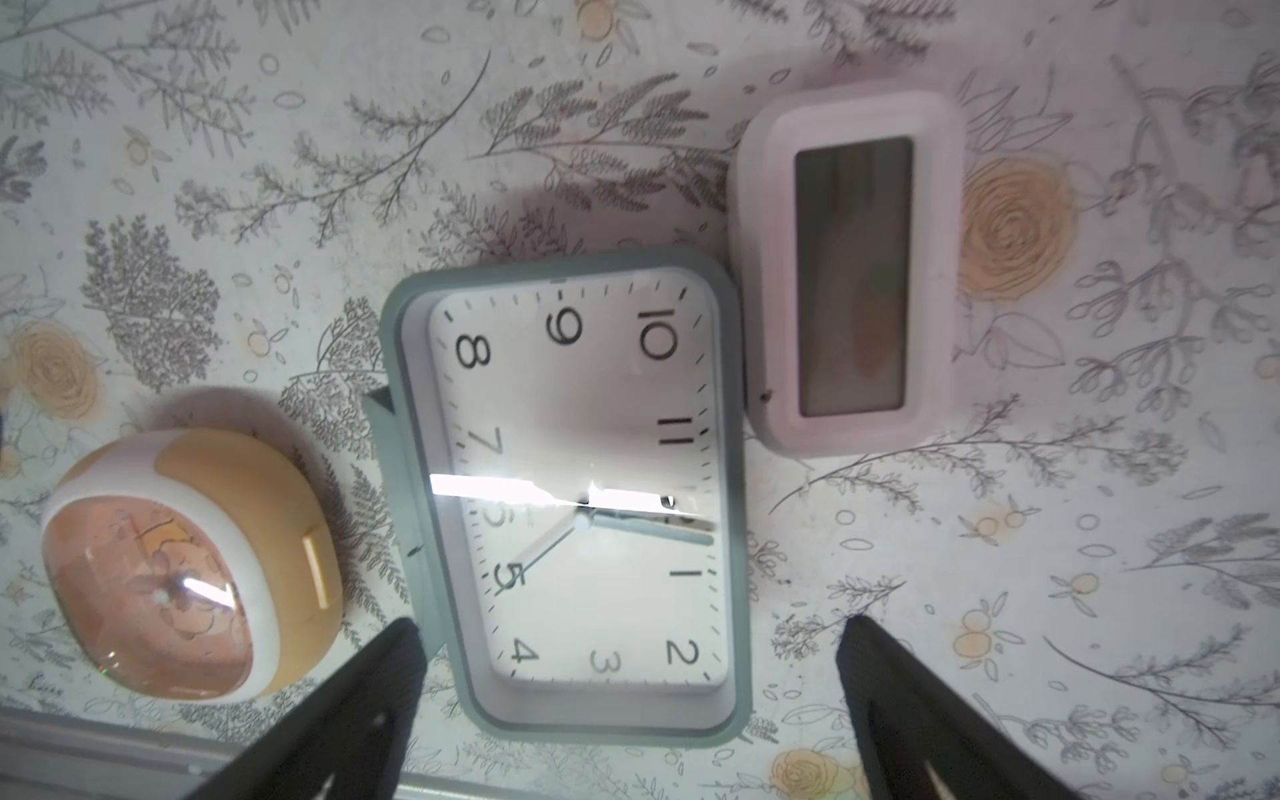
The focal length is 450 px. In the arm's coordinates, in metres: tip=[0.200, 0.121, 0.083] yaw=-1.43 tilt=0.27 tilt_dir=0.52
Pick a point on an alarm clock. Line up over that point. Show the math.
Alarm clock: at (557, 412)
Where the gripper would land: (651, 531)
Offset right in the picture ≈ -0.028 m
Offset up in the picture ≈ 0.035 m
Picture right, in the arm's axes = (cos(yaw), sin(yaw)) = (cos(-1.43), sin(-1.43)) = (0.140, -0.990)
Picture up, in the arm's axes = (-sin(yaw), cos(yaw)) = (0.990, 0.140)
Move = offset right · picture right + offset up · picture up = -0.028 · (0.140, -0.990) + 0.035 · (0.990, 0.140) = (0.031, 0.033) m
Goal = tip + move = (0.200, 0.121) + (0.031, 0.033) = (0.231, 0.154) m
Distance to move = √(0.031² + 0.033²) = 0.045 m
Lined up already (within 0.02 m)? 0.045 ≥ 0.02, so no
